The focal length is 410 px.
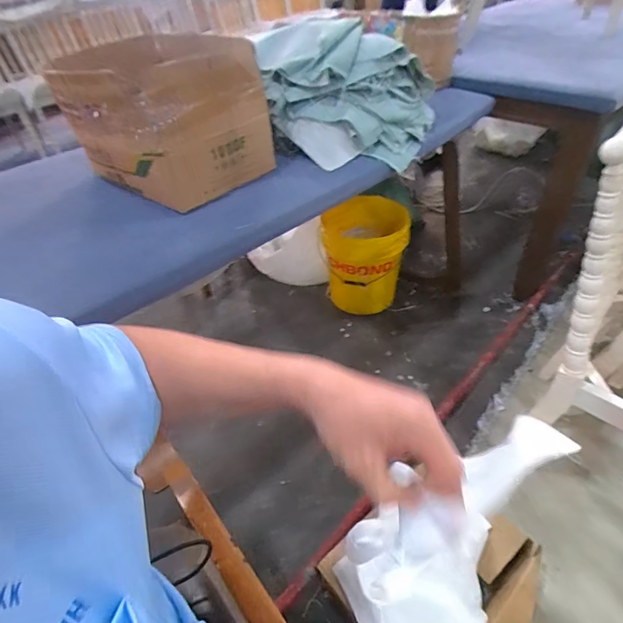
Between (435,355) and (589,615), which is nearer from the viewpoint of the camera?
(589,615)

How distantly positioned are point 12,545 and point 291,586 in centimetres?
91.5

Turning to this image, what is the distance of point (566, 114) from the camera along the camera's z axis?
1.320m

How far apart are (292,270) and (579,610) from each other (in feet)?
4.484

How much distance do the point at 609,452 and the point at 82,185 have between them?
5.192ft

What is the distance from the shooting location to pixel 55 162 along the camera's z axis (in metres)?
1.100

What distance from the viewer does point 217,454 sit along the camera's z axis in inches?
48.50

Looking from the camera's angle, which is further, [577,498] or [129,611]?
[577,498]

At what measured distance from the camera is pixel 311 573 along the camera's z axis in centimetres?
94.4

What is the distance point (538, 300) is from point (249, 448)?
1.222 meters

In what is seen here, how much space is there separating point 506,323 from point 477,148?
152.5 centimetres

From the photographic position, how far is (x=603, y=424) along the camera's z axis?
1.207 meters

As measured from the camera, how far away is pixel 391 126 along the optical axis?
39.05 inches

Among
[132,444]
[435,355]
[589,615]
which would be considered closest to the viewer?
[132,444]

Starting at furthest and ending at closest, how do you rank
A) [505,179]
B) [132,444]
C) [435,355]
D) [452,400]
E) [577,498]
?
[505,179], [435,355], [452,400], [577,498], [132,444]

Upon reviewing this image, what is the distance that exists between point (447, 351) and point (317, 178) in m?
0.838

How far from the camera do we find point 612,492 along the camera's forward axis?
1.074 metres

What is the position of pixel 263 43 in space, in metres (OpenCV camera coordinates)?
(-0.114, -0.643, 0.984)

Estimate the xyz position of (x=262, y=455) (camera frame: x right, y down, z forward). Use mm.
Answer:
(-147, 428, 1220)

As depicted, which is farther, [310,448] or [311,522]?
[310,448]

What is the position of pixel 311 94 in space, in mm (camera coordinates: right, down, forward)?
(1, -501, 947)

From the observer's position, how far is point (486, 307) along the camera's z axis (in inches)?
63.62

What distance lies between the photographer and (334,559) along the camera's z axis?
866 millimetres
